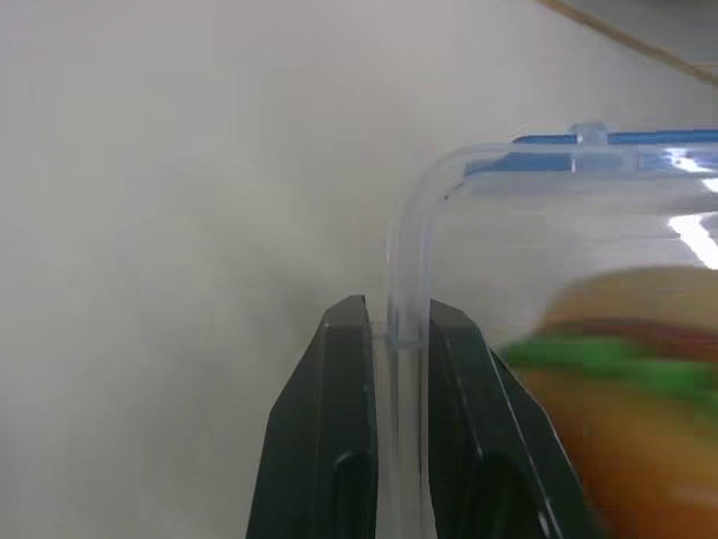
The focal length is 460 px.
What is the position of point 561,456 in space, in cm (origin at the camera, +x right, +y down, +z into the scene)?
(2.7, 2.5, 5.9)

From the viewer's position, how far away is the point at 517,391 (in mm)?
66

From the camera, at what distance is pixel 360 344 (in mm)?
72

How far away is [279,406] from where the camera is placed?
6.7 cm

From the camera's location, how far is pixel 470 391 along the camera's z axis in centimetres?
6.5

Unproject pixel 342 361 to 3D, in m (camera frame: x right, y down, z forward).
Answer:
(-0.003, 0.014, 0.070)

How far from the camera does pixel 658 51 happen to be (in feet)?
0.785

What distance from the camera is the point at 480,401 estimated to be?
0.064 meters

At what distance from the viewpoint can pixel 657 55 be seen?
0.239 metres

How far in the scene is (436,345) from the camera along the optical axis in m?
0.078

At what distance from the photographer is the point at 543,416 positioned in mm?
63
